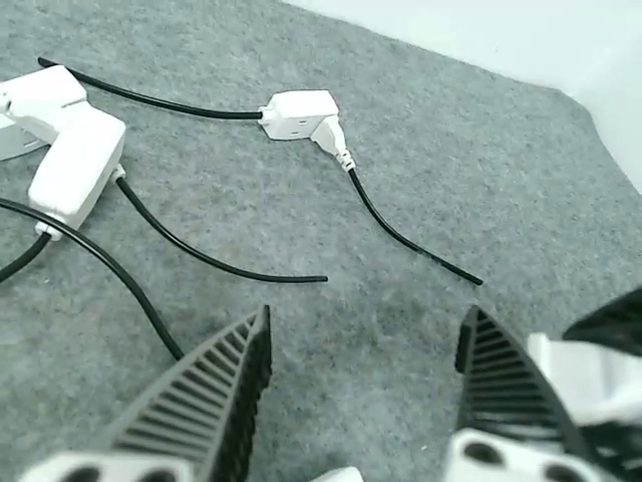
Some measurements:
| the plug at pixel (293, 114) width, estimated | 0.032m. |
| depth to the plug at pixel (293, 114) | 0.294m. |
